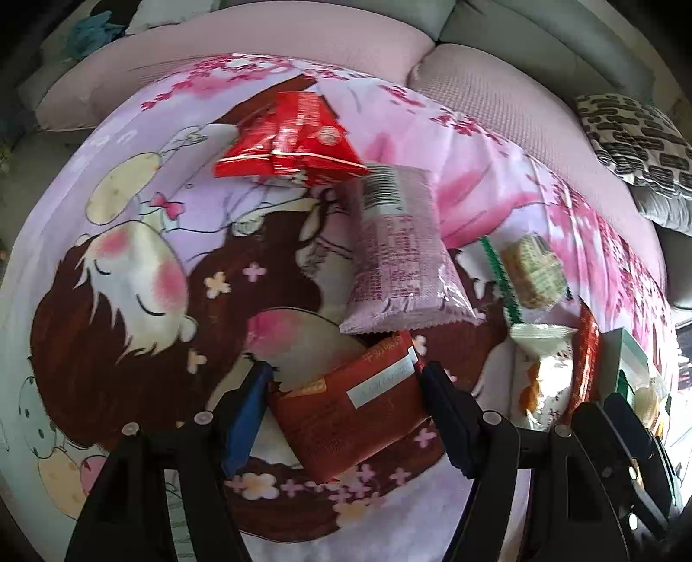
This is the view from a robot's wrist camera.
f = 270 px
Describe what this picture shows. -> Several wrapped packets lie on a pink and white cloth printed with cartoon characters, with a black gripper in the foreground and a sofa behind.
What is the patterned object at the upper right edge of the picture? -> It is a black-and-white patterned cushion.
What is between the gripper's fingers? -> A dark red packet with a white strip on it is between the fingers.
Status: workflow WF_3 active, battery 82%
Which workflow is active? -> The active workflow is WF_3.
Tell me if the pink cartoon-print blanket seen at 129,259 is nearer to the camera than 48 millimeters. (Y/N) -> N
